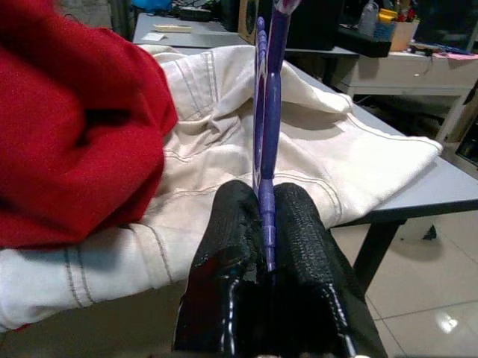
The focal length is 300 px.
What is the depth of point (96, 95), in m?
0.164
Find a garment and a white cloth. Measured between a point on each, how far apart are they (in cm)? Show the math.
Garment: pixel (52, 145), depth ≈ 13.0 cm
White cloth: pixel (349, 164), depth ≈ 32.0 cm
Gap in the image plane ≈ 19.8 cm
Depth gap = 32.0 − 13.0 = 19.0 cm
Straight-line distance = √(gap in the image plane² + depth gap²) = √(19.8² + 19.0²) = 27.4 cm
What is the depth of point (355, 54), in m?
0.936
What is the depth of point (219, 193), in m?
0.087
